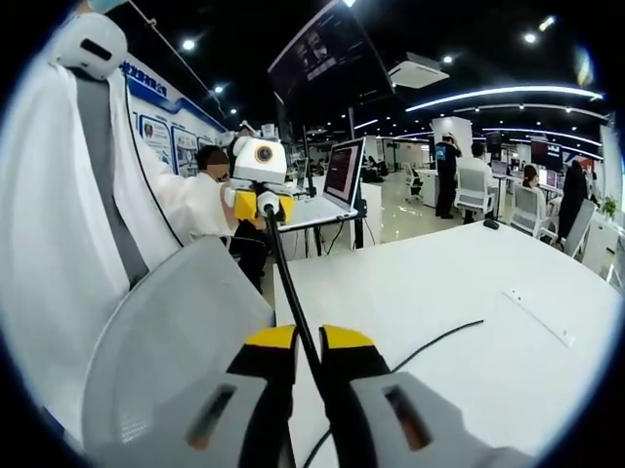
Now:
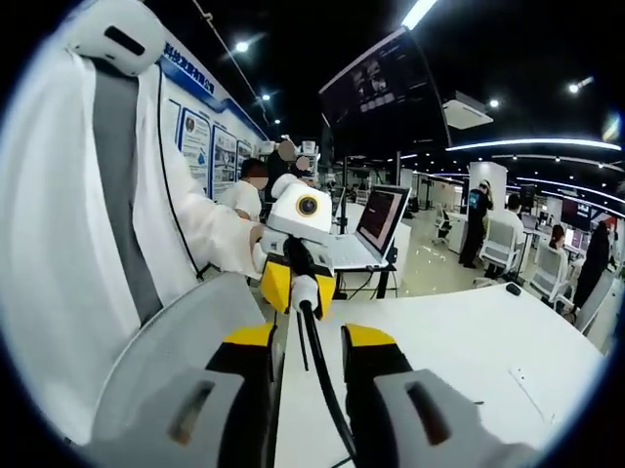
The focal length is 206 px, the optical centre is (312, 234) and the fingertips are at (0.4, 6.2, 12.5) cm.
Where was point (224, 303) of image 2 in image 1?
[205, 264]
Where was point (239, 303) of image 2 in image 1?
[220, 264]
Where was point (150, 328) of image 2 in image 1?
[139, 289]
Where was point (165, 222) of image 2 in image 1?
[145, 200]
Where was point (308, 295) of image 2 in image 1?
[270, 201]
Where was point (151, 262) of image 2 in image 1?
[136, 234]
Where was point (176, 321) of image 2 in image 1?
[162, 281]
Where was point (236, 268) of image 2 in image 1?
[213, 229]
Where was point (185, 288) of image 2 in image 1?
[168, 255]
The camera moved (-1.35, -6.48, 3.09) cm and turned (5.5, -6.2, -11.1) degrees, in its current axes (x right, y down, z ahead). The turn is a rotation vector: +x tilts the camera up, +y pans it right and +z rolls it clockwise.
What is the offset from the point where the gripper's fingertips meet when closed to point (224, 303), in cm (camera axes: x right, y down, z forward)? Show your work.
Same point in image 1: (205, 264)
Lens distortion: too large to triangulate
Estimated depth ≈ 30.3 cm
Right of the camera ≈ -14.6 cm
Down from the camera ≈ 11.4 cm
From the fingertips = (right, down, depth) - fingertips = (-14.6, 11.4, 30.3) - (0.4, 6.2, 12.5) = (-15.0, 5.2, 17.8) cm
Between the fingers? no
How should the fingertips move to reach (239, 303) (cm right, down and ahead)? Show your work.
Same point in image 1: (220, 264)
Lens distortion: too large to triangulate
Estimated depth ≈ 33.9 cm
Right of the camera ≈ -13.2 cm
Down from the camera ≈ 12.5 cm
From the fingertips = (right, down, depth) - fingertips = (-13.2, 12.5, 33.9) - (0.4, 6.2, 12.5) = (-13.6, 6.3, 21.4) cm
Between the fingers? no
